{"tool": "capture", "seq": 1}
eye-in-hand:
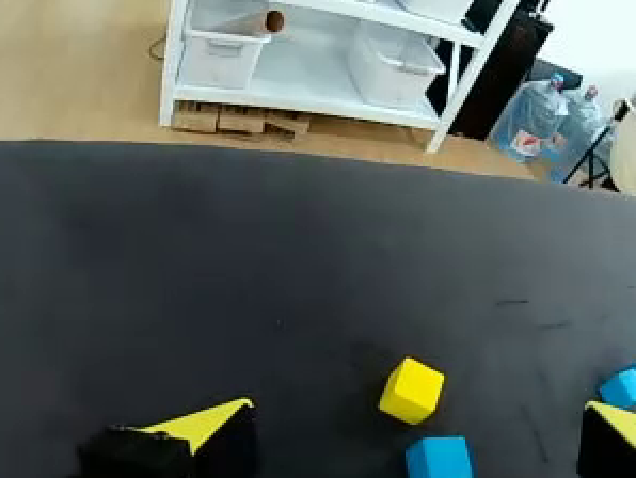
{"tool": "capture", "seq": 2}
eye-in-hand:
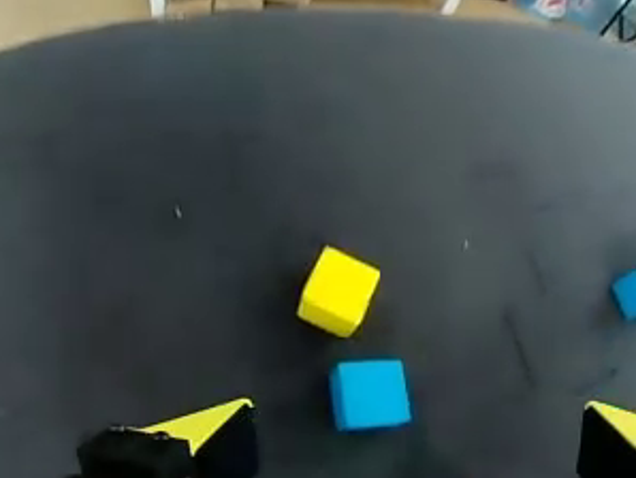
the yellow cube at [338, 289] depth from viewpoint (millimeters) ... 212
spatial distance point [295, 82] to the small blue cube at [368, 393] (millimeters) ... 219
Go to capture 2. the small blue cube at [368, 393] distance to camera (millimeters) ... 191
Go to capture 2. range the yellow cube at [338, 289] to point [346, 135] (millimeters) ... 123
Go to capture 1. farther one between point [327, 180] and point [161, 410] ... point [327, 180]
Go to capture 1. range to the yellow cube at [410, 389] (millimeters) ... 270
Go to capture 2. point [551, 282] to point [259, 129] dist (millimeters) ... 216
